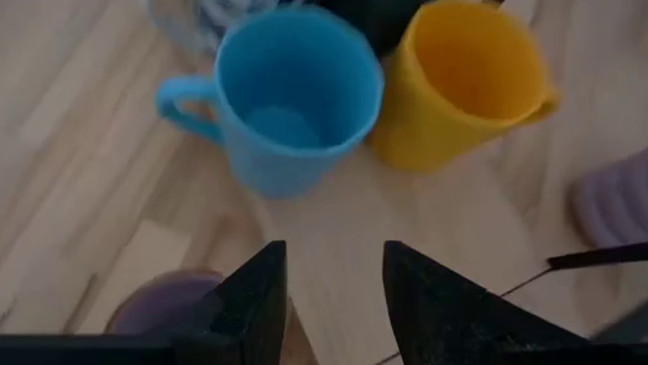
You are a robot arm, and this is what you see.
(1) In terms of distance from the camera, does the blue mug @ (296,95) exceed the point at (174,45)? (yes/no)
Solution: No
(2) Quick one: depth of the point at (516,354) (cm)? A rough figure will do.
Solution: 5
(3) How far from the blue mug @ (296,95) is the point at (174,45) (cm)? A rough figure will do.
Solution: 15
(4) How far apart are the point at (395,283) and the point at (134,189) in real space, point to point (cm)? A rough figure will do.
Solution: 26
